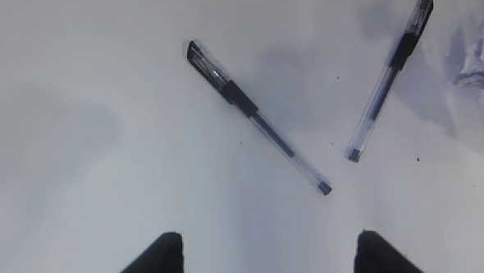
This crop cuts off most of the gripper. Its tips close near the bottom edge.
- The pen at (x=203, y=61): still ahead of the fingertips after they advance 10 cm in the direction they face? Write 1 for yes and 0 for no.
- 1
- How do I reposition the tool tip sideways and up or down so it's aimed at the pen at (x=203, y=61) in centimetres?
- Left 4.7 cm; up 3.0 cm
